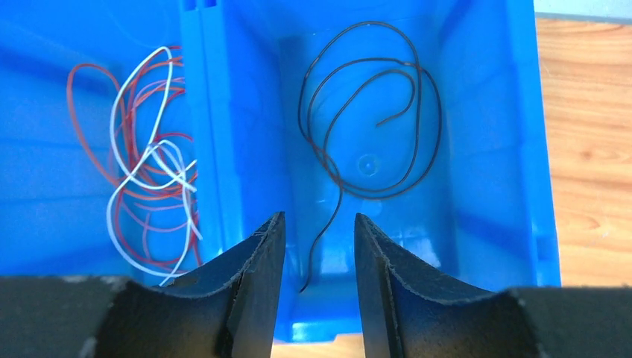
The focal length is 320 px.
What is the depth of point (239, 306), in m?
0.066
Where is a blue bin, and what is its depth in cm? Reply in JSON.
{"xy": [472, 221], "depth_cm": 20.9}
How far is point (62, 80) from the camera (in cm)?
25.0
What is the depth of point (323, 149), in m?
0.258
